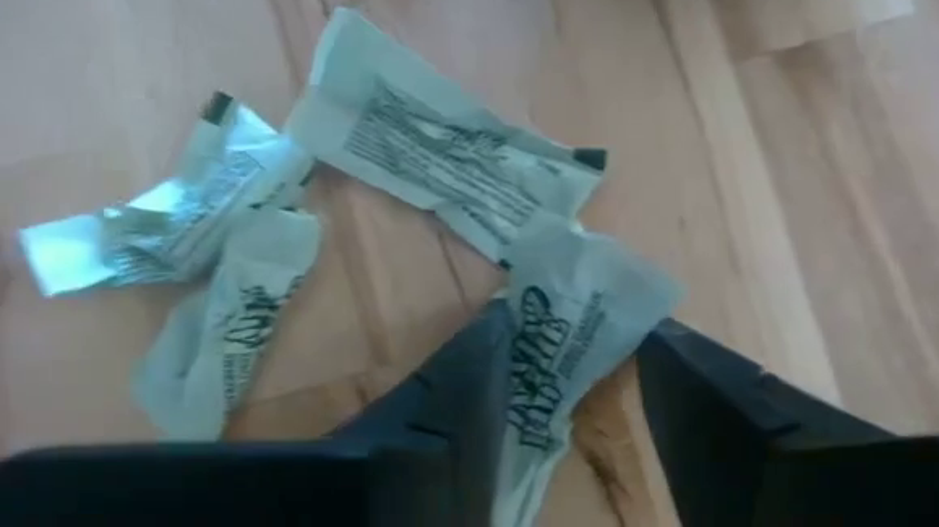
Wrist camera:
Q1. Which horizontal and vertical shift centers the end effector on the loose sachets at (310, 252), in inches?
A1. left 2 inches, up 1 inch

Q2. Distance of the loose sachets at (310, 252) from the lens, in inches?
A2. 4 inches

